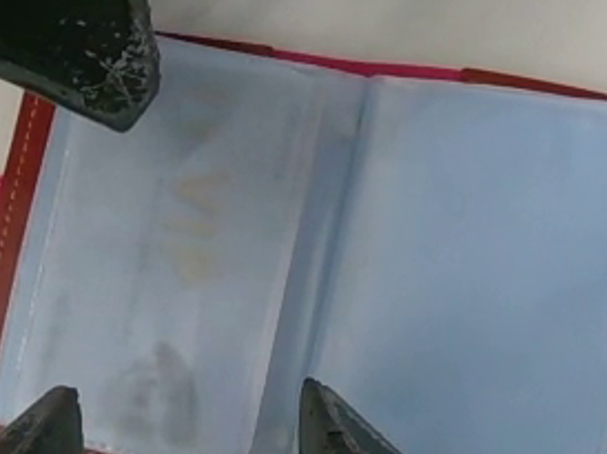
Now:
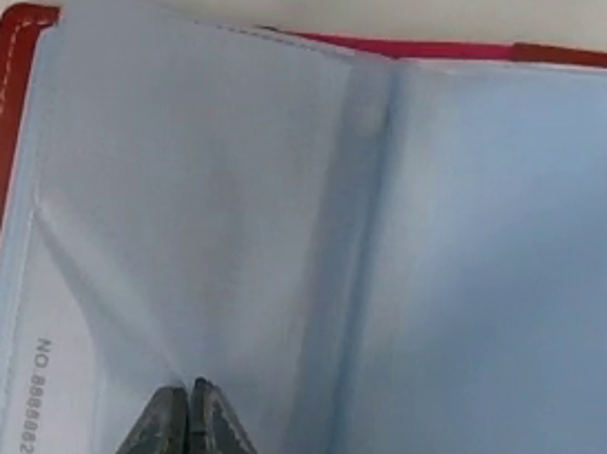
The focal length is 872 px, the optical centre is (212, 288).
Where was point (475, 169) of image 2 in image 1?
[422, 181]
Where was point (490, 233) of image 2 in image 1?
[436, 232]
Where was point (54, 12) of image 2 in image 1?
hidden
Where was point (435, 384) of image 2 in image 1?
[394, 357]
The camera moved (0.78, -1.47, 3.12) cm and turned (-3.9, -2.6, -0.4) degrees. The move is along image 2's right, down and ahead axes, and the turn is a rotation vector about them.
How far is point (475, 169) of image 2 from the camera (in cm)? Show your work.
In image 1: (422, 181)
Lens distortion: small
With the camera's turn undone = (422, 181) rotated by (3.9, 2.6, 0.4) degrees = (468, 120)
Parallax in y = 120 - 169 = -49 px
Pixels from centre = 120 - 288 = -168 px
Depth = (focal length * move down - pixels from centre * move ahead) / parallax = (872 * (-1.47) - (-168) * 3.12) / (-49) = (-1281.84 - (-524.16)) / (-49) = -757.68 / (-49) = 15.5 cm
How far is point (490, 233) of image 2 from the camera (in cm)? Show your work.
In image 1: (436, 232)
Lens distortion: small
With the camera's turn undone = (436, 232) rotated by (3.9, 2.6, 0.4) degrees = (481, 173)
Parallax in y = 173 - 233 = -60 px
Pixels from centre = 173 - 288 = -115 px
Depth = (focal length * move down - pixels from centre * move ahead) / parallax = (872 * (-1.47) - (-115) * 3.12) / (-60) = (-1281.84 - (-358.8)) / (-60) = -923.04 / (-60) = 15.4 cm
